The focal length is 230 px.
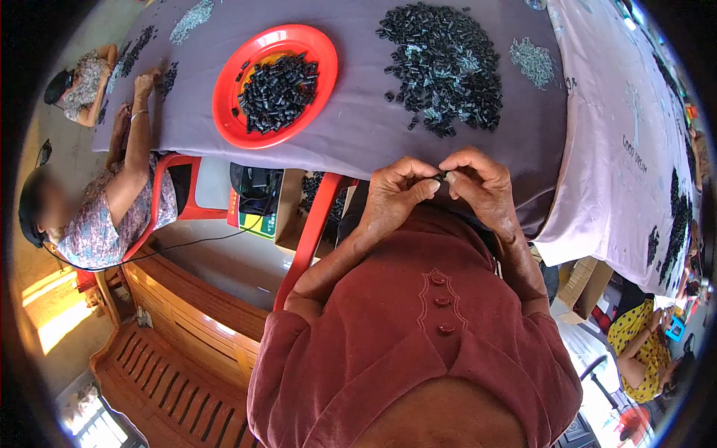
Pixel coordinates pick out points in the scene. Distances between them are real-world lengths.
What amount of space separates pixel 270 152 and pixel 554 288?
1056mm

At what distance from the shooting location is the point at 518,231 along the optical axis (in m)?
0.25

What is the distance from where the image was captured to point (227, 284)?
107.4cm

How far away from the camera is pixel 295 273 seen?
42.0 centimetres

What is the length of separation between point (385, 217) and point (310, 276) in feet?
0.52

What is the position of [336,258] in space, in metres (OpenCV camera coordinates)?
(-0.041, 0.036, 0.311)

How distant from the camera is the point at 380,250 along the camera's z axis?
11.49 inches

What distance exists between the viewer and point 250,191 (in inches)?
32.16

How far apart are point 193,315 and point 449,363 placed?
1.04 metres

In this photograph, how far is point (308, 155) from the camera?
14.32 inches

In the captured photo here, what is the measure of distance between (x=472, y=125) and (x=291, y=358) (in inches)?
15.88

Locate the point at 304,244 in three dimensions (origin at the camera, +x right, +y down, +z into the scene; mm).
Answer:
(-117, 23, 421)

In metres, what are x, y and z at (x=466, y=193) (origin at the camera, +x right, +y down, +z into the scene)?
(0.112, -0.043, 0.238)

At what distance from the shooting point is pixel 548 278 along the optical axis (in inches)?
26.37

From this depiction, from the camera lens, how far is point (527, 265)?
10.83 inches

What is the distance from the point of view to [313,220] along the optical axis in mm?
413

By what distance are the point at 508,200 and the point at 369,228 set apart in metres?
0.17

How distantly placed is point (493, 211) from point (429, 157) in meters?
0.15
